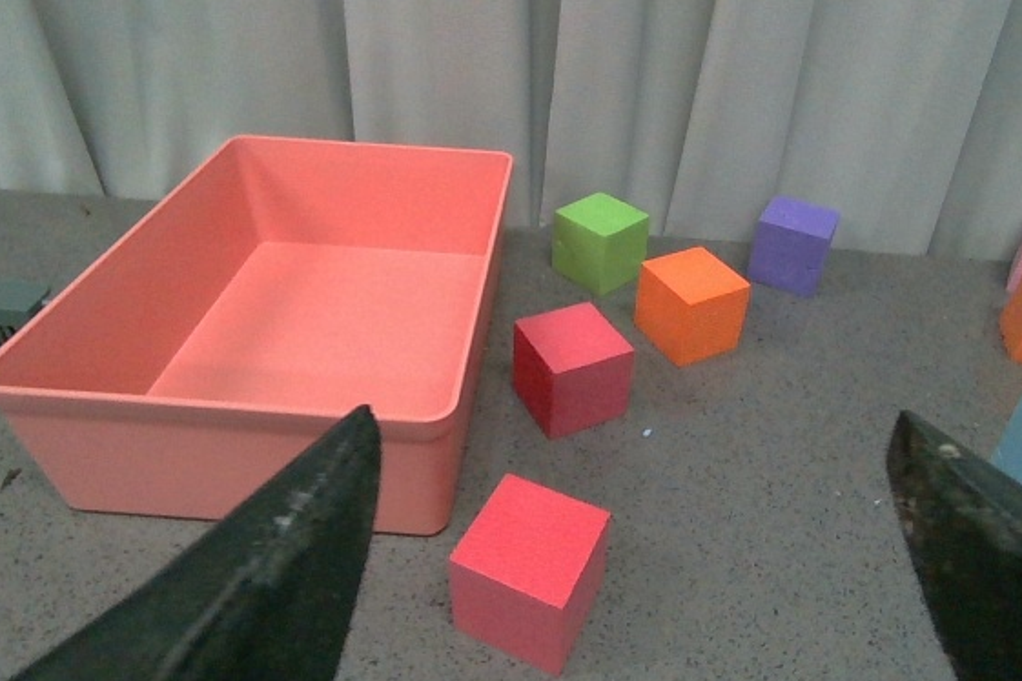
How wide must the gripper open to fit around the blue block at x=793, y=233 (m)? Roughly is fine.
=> 0.06
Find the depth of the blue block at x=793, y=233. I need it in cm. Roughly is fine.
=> 63
